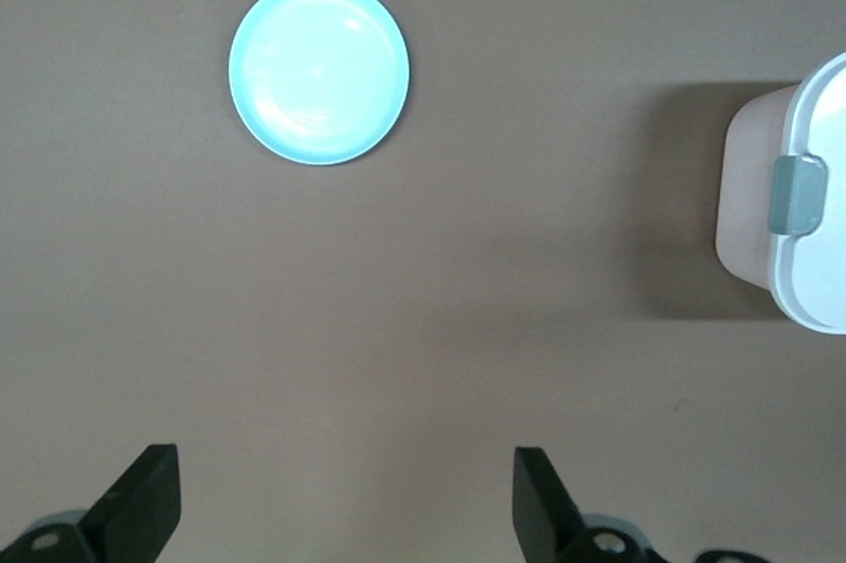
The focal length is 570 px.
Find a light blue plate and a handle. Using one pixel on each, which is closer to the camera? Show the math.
Light blue plate: at (318, 71), depth ≈ 59.1 cm
Handle: at (802, 213), depth ≈ 46.2 cm
Depths: 46.2 < 59.1
Answer: handle
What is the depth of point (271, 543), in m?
0.693
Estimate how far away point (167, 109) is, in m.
0.606
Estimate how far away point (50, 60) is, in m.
0.599
